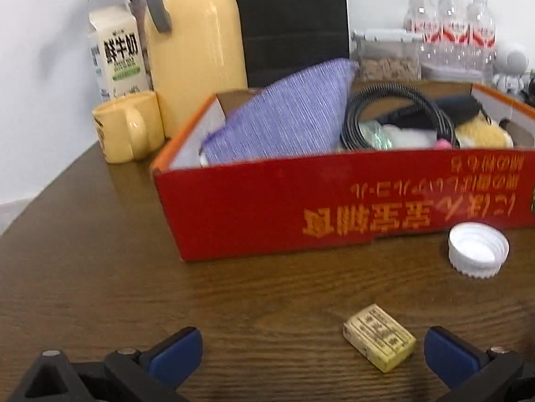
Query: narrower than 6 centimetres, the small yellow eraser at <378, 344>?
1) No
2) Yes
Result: 2
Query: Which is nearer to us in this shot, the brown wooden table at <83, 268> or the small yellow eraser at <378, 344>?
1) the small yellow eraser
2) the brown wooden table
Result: 1
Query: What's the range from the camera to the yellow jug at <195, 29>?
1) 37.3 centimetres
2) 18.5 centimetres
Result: 1
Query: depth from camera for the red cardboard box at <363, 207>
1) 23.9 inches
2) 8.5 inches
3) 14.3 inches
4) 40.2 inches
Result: 2
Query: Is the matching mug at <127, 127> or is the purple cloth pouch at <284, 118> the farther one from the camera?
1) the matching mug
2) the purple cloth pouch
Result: 1
